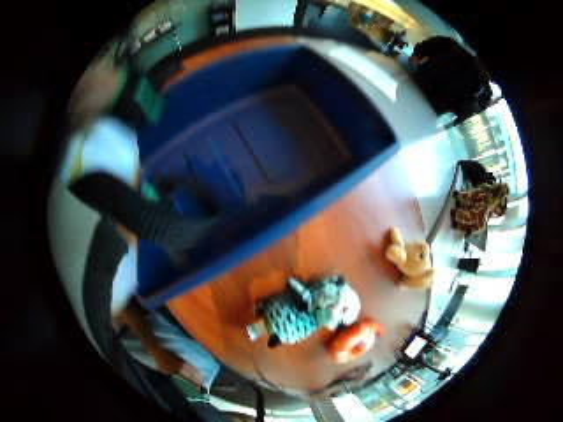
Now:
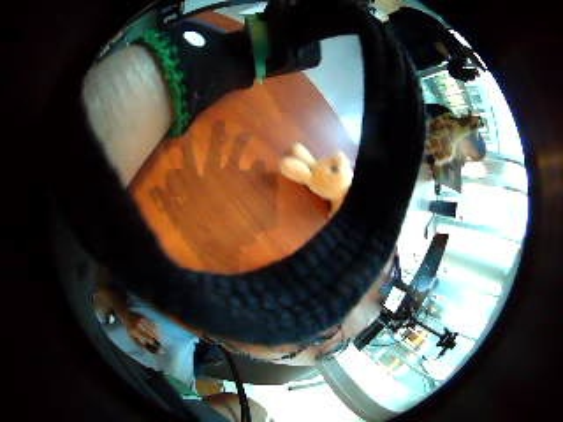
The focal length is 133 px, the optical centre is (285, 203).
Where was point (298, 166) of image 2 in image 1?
[400, 252]
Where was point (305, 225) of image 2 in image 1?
[384, 292]
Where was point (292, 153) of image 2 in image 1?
[391, 237]
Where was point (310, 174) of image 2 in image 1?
[405, 259]
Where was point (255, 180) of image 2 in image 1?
[364, 258]
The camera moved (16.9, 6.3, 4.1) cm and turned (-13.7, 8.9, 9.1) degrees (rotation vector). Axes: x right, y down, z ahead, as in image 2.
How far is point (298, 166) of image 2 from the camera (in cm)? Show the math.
Match in image 1: (400, 252)
Lens distortion: too large to triangulate
Depth by eye ≈ 18.7 cm
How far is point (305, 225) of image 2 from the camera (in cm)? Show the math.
Match in image 1: (384, 292)
Lens distortion: too large to triangulate
Depth by eye ≈ 24.3 cm
